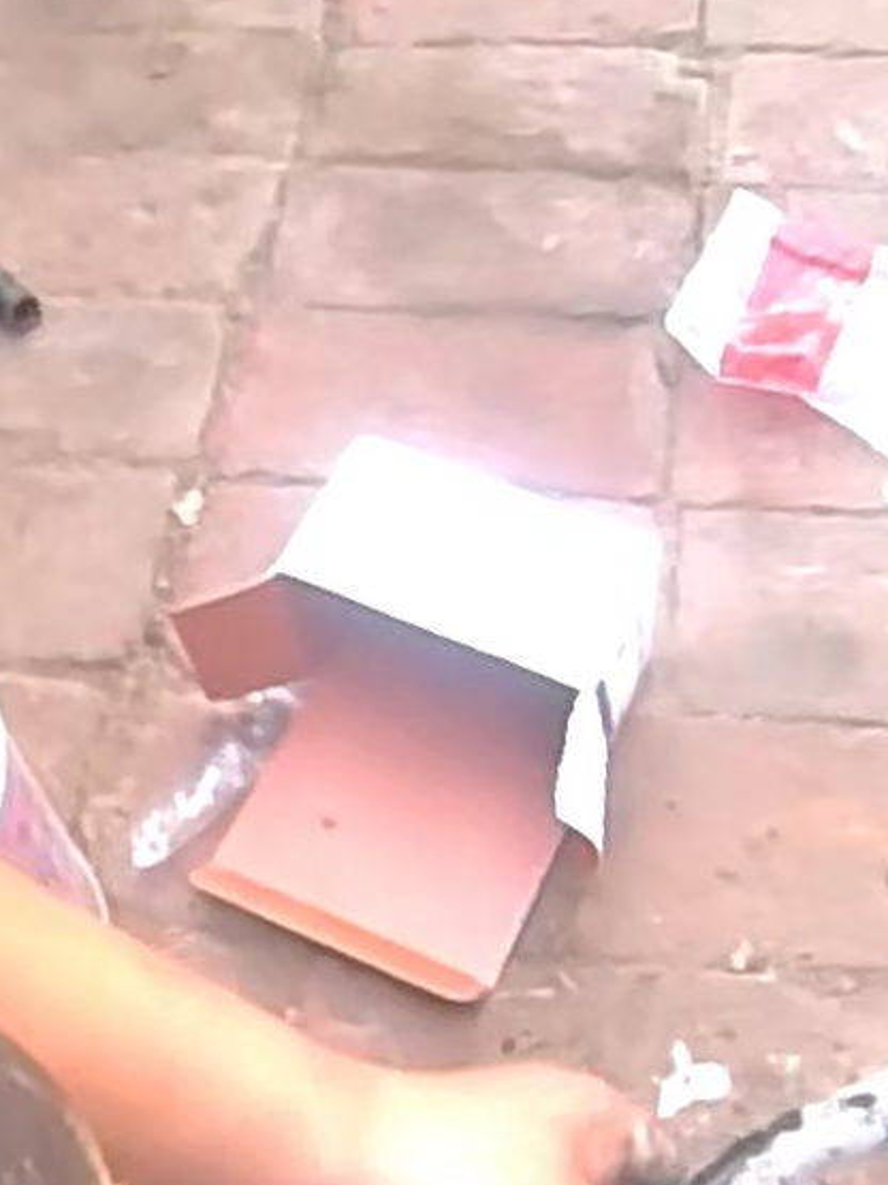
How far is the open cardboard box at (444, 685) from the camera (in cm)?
69.3
